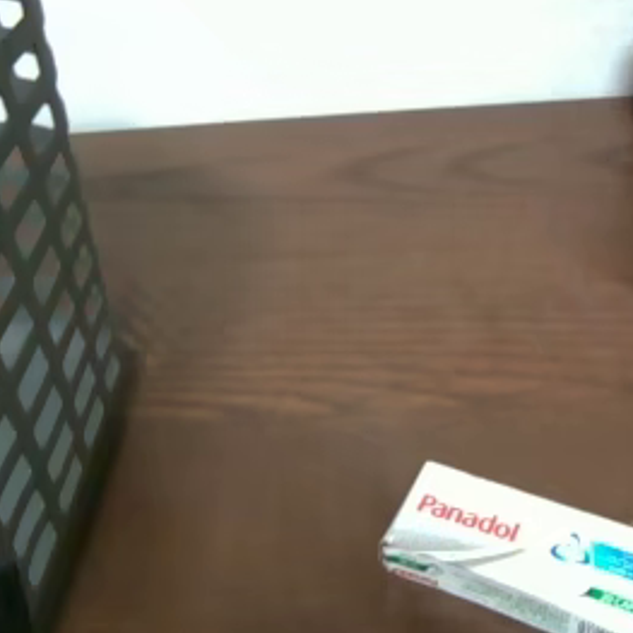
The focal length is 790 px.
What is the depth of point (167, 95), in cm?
66.5
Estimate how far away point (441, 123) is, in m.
0.651
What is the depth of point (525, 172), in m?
0.593
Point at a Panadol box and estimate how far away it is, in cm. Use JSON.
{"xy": [588, 578], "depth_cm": 32.7}
